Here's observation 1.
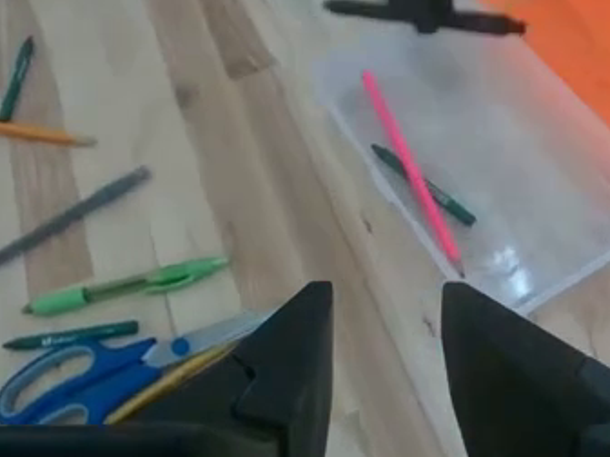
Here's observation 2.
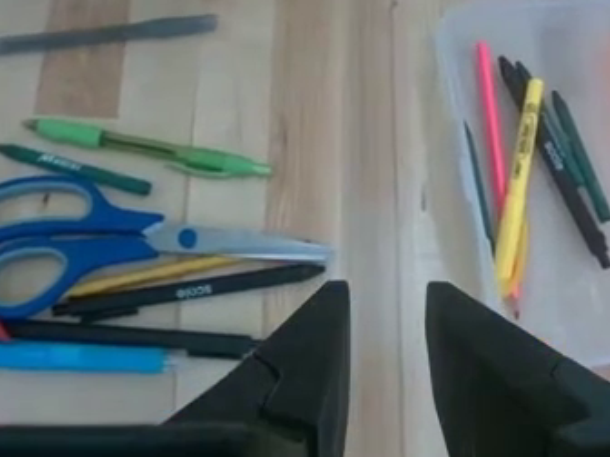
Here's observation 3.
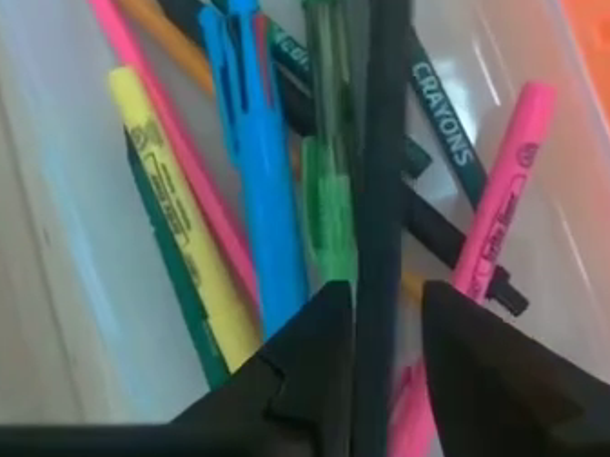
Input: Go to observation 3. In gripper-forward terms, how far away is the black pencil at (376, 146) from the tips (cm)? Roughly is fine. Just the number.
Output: 6
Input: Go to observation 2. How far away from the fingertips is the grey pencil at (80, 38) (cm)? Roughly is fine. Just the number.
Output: 31
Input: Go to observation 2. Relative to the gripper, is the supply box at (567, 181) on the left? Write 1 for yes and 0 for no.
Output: 0
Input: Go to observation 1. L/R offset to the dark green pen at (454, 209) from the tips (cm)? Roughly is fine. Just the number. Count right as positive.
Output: 7
